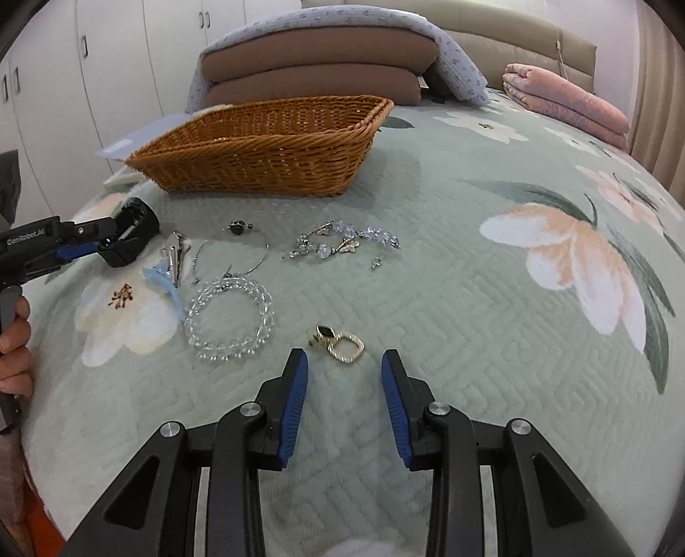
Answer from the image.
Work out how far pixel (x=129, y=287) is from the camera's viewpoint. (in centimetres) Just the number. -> 17.3
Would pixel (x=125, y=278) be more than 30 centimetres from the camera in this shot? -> No.
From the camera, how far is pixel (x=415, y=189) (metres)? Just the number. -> 0.237
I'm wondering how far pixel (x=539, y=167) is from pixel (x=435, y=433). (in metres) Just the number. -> 0.403
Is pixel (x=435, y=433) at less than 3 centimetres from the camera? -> No.
